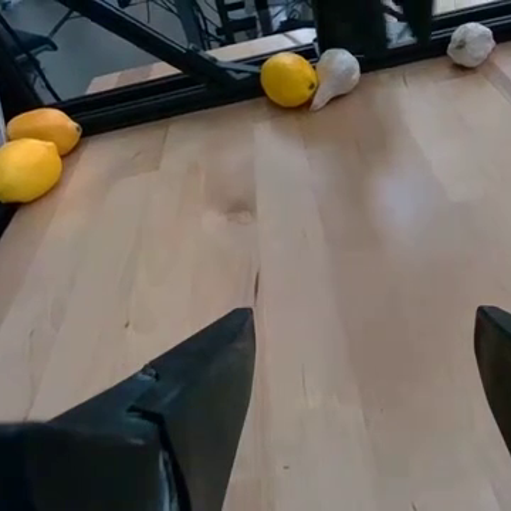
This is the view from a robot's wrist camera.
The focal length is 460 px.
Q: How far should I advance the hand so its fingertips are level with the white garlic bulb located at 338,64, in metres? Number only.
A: 0.398
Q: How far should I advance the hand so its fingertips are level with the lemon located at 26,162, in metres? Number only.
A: 0.316
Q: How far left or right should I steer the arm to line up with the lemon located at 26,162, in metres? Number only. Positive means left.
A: 0.271
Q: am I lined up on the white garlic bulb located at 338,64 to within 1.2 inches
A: nope
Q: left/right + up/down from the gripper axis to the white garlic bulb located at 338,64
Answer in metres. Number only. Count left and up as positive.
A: -0.009, 0.071
